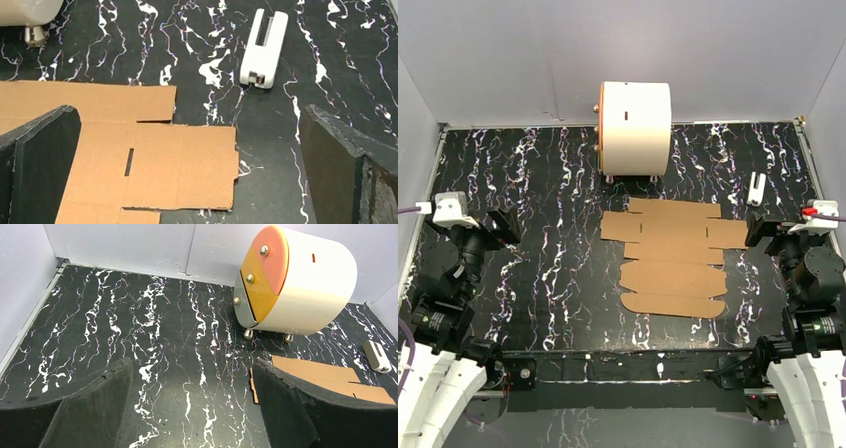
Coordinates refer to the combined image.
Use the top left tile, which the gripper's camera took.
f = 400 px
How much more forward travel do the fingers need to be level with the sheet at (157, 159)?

0.104 m

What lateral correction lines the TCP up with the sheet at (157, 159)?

0.041 m to the left

